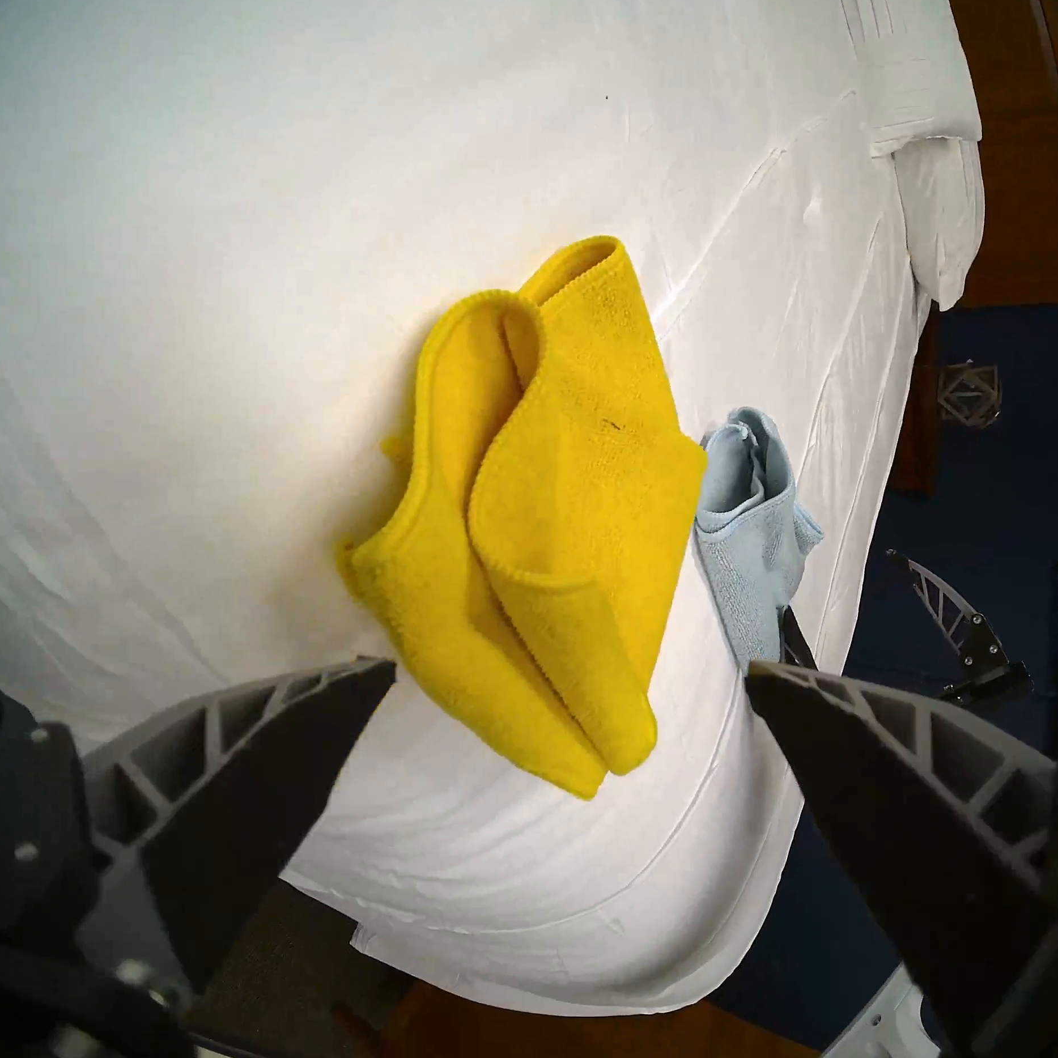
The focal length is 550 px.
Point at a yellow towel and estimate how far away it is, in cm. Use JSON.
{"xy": [518, 576], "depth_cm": 13.1}
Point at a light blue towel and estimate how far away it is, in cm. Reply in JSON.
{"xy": [755, 529], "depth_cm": 32.5}
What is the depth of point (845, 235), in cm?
67.0
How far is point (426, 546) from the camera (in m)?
0.12
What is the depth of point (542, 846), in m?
0.23
